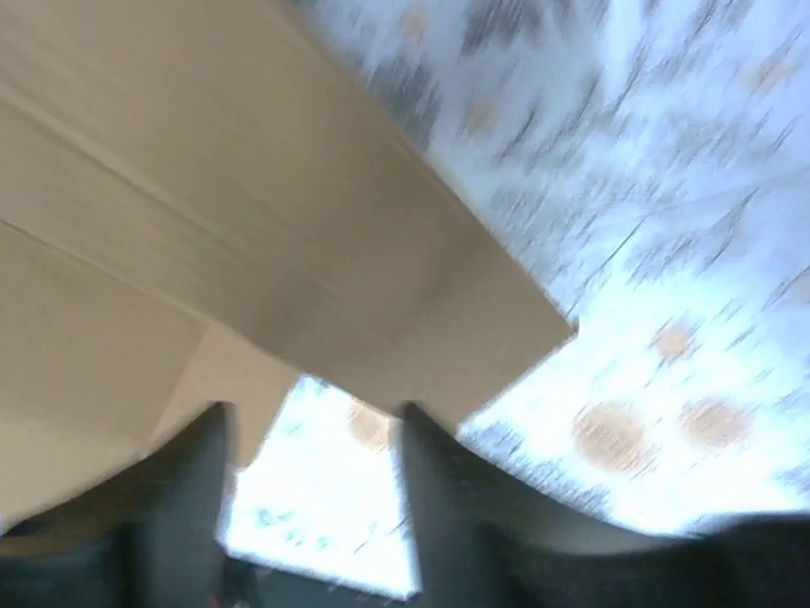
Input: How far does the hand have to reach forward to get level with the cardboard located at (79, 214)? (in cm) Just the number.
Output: 2.0
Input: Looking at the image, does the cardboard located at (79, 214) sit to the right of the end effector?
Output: no
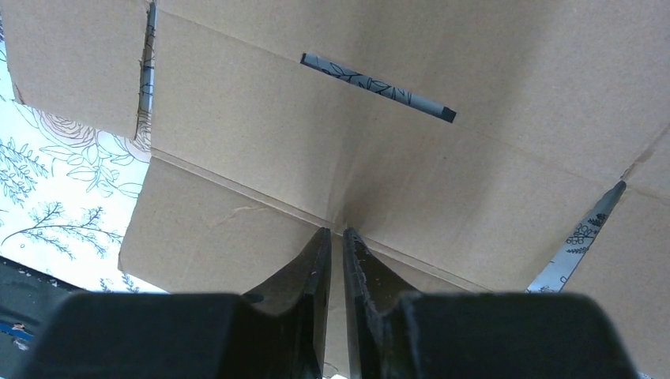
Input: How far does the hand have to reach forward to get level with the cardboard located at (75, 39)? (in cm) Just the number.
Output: 6.0
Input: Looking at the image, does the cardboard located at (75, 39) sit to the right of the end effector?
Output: no
